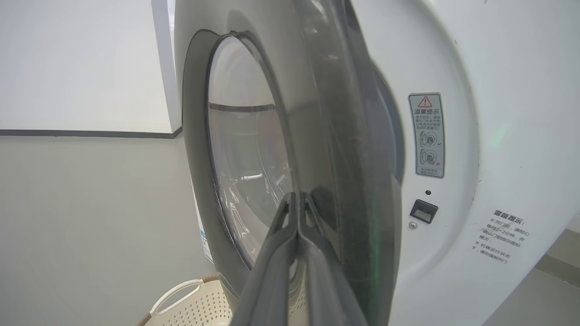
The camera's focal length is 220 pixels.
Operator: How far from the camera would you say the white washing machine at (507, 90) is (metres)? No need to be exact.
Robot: 0.14 metres
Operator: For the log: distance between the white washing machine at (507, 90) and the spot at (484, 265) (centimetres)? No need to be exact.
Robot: 14 centimetres
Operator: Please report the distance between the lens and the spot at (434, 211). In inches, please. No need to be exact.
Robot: 8 inches
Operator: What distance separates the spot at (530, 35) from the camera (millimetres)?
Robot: 123 millimetres
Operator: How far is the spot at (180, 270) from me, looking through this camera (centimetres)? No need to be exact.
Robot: 61 centimetres
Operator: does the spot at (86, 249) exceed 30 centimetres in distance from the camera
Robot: Yes
